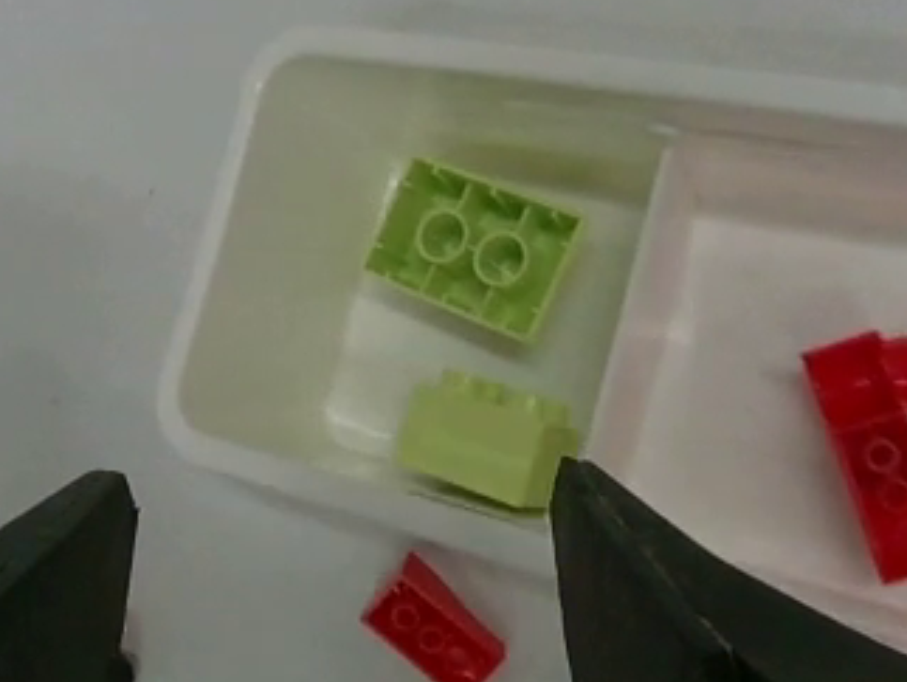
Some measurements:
(1) Must the jaws be moved left so they line up with the tray at (209, 390)?
A) No
B) Yes
Solution: B
(2) Tell me the along-axis distance from the gripper's tips to the tray at (209, 390).
A) 72 mm
B) 44 mm
Solution: A
